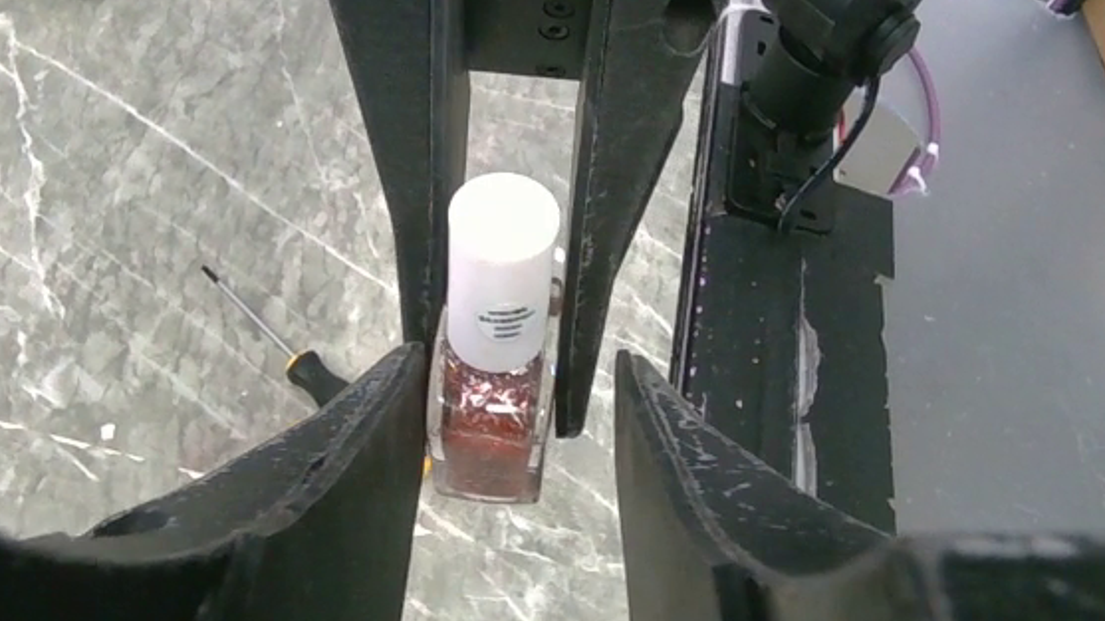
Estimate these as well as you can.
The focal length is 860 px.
Q1. If the photo is trimmed a little at a time from the bottom, which of the white cap near x=504, y=209 or the bottle near x=492, y=381 gets cut off first?
A1. The bottle.

Q2. In a NumPy image array indexed as img[row, col] with row 0 at the top, is the row index of the white cap near x=504, y=209 larger than that of the bottle near x=492, y=381?
A2. No.

